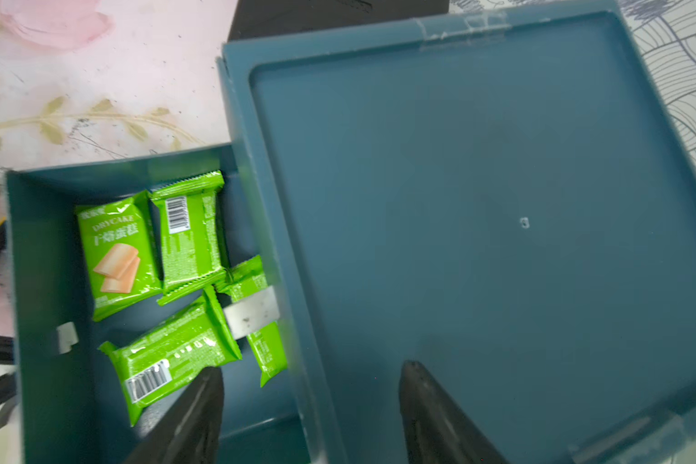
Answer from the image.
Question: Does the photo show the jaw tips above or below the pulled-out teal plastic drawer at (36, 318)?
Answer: below

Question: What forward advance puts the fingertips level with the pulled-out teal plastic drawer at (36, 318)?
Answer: roughly 6.8 centimeters

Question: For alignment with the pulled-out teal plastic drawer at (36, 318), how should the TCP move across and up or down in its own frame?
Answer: 15.8 centimeters to the left, then 4.4 centimeters down

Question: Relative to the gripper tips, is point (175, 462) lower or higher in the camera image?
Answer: lower

